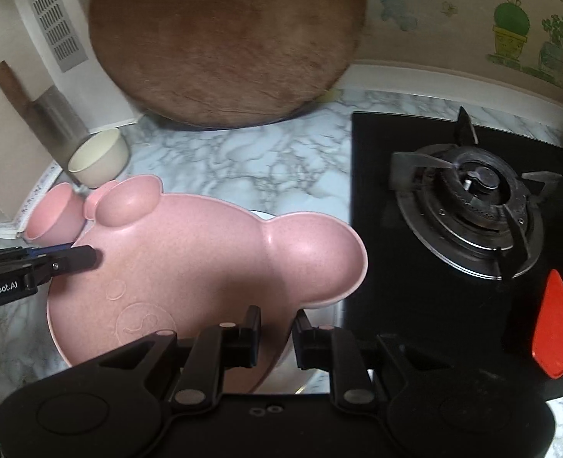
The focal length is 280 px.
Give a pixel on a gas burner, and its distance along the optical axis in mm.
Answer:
(471,212), 242 mm

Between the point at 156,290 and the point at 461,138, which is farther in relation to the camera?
the point at 461,138

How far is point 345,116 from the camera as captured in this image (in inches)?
16.93

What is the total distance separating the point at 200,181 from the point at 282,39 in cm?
22.5

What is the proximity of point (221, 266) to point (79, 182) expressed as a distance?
1.473 ft

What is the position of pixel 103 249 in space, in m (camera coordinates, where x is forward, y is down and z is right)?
(0.191, 0.014, -0.138)

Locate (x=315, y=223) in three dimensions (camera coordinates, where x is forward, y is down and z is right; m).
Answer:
(0.176, -0.003, 0.021)

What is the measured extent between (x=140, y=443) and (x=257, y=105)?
0.437m

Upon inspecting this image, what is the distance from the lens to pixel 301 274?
0.169m

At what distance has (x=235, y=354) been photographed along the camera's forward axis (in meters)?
0.093

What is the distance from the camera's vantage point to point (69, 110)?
400 millimetres

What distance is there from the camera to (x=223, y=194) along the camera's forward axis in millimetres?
363

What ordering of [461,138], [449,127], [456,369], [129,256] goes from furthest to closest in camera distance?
1. [449,127]
2. [461,138]
3. [129,256]
4. [456,369]

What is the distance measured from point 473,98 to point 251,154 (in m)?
0.435

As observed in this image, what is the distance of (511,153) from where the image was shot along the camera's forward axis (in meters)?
0.333

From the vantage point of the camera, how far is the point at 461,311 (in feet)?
0.726

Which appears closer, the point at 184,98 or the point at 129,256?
the point at 129,256

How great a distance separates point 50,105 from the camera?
353mm
